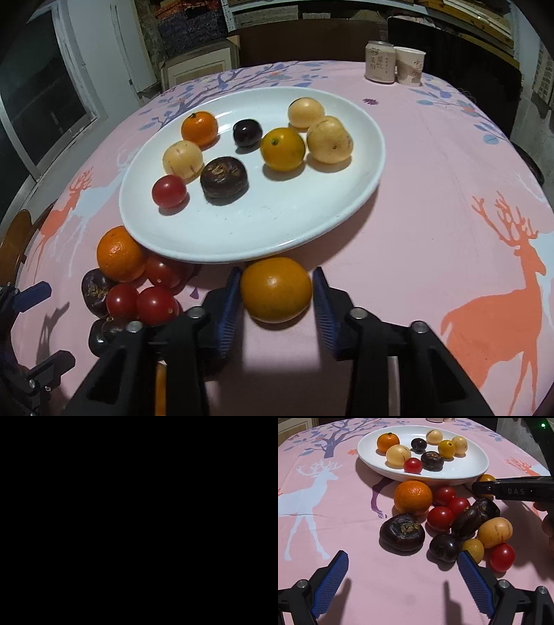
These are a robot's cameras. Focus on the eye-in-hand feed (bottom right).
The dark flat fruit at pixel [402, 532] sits 15.6 centimetres from the camera.
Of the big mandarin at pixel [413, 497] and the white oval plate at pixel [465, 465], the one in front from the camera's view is the big mandarin.
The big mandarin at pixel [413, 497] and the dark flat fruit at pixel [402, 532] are 4.1 centimetres apart.
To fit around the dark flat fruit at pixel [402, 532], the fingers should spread 4.7 centimetres.
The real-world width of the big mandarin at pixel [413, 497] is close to 4.5 centimetres.
